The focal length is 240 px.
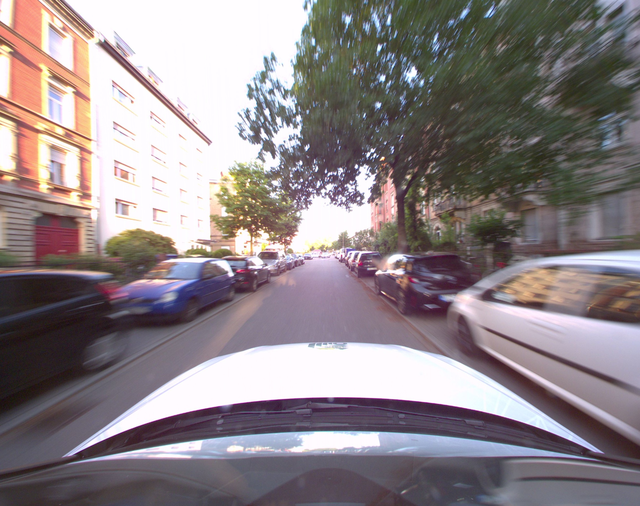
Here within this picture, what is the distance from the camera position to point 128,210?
1888 centimetres

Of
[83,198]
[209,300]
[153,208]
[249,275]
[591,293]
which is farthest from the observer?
[153,208]

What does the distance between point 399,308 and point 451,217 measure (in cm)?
1945

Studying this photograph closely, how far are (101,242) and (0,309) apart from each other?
17.6 meters

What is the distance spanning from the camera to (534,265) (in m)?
2.53

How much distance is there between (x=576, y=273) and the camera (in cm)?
204

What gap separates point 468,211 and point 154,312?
844 inches

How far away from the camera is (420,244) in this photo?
1378cm

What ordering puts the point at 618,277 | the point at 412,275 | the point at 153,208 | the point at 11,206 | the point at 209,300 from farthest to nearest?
the point at 153,208
the point at 11,206
the point at 209,300
the point at 412,275
the point at 618,277

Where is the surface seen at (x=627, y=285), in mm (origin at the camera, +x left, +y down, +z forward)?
(-2256, 246, 1780)

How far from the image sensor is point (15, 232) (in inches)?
464

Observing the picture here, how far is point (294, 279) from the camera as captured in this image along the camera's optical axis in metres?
13.9

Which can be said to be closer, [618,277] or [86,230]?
[618,277]

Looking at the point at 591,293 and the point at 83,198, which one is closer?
the point at 591,293

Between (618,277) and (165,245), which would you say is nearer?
(618,277)

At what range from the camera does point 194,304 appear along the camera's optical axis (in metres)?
5.73

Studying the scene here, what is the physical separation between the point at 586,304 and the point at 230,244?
158 feet

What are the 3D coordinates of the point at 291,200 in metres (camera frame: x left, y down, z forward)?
(2.15, -3.31, 15.74)

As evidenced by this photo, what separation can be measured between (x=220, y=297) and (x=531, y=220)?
16.8 metres

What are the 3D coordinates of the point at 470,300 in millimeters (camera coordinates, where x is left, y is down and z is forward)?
(-2027, 668, 3332)

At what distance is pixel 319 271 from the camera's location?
1880 centimetres

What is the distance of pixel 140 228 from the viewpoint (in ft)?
55.2

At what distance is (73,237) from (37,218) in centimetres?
203
